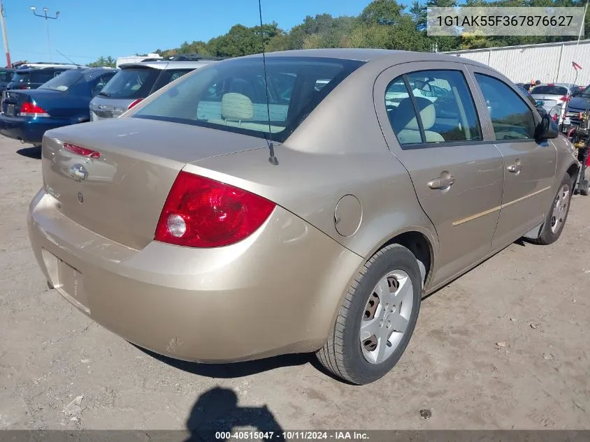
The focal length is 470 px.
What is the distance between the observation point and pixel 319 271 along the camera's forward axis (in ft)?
6.55

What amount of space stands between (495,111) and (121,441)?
3.08 meters

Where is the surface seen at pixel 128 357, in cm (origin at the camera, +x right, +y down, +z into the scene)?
(-96, 78, 272)

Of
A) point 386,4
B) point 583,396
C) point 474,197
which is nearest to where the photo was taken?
point 583,396

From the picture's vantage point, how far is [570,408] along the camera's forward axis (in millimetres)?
2380

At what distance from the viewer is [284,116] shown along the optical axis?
7.57 feet

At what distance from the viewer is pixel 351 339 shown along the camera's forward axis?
2.25m

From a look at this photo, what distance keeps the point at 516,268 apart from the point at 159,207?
3.34 meters

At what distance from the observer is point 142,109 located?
2.93 metres

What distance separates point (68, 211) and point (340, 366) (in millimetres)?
1563

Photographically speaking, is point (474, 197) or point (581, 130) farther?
point (581, 130)

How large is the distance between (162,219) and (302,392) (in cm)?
121

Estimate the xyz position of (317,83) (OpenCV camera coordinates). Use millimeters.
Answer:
(117, -710, 2437)

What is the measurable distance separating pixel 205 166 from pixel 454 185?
5.00 ft

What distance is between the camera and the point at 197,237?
72.2 inches

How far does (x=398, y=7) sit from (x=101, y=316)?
61.6 meters

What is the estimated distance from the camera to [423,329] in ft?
10.1

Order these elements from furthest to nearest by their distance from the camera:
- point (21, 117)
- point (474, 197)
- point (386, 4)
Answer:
point (386, 4)
point (21, 117)
point (474, 197)

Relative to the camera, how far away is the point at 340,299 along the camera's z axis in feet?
6.91

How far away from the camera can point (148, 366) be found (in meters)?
2.64

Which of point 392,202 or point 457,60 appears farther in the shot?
point 457,60

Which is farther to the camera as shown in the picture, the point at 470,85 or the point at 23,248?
the point at 23,248

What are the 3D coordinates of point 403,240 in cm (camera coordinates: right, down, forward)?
(59, 11, 258)
